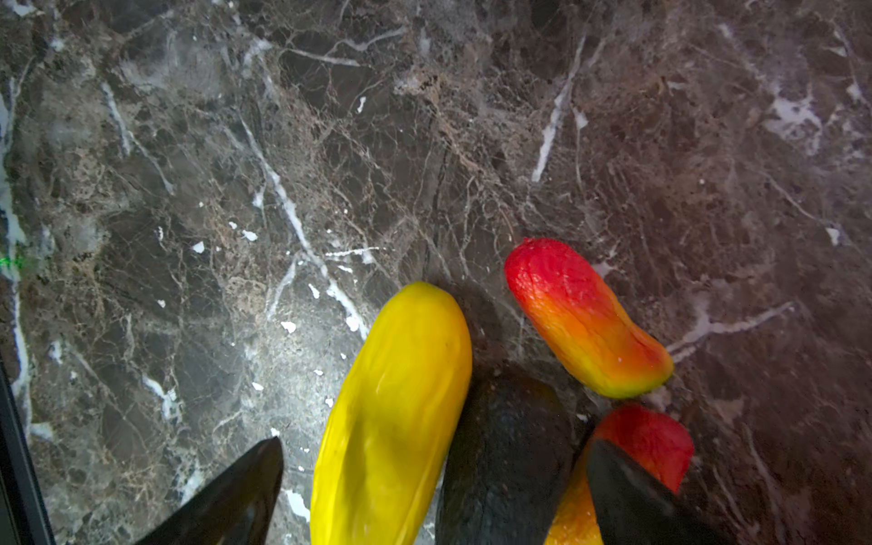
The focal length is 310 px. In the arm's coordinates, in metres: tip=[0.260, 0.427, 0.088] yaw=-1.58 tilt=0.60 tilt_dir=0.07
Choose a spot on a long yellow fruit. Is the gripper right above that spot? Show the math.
Long yellow fruit: pixel (392, 423)
Going straight down, the gripper lands at: (433, 426)
Error right in the image: about -0.016 m
Error up in the image: about 0.002 m
Image right, in the arm's axes = (cos(yaw), sin(yaw)) = (cos(-1.58), sin(-1.58)) = (-0.009, -1.000)
Image up, in the arm's axes = (-sin(yaw), cos(yaw)) = (1.000, -0.009)
Move = error right * image right + error up * image up = -0.016 * (-0.009, -1.000) + 0.002 * (1.000, -0.009) = (0.002, 0.016) m
Goal = tip + move = (0.260, 0.427) + (0.002, 0.016) = (0.262, 0.443) m
Distance to move = sqrt(0.002^2 + 0.016^2) = 0.016 m
Lined up (within 0.02 m)? 0.016 < 0.02, so yes
